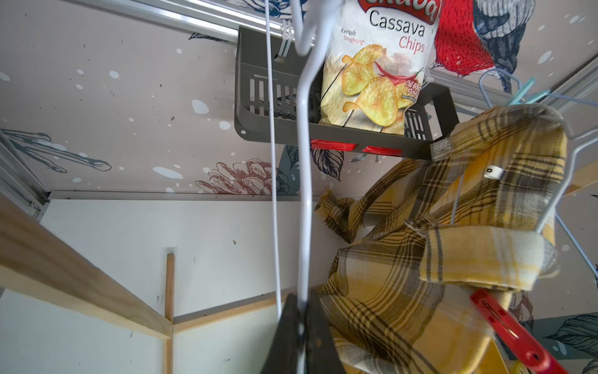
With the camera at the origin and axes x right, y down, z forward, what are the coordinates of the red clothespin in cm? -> [13.4, 9.0, 12.3]
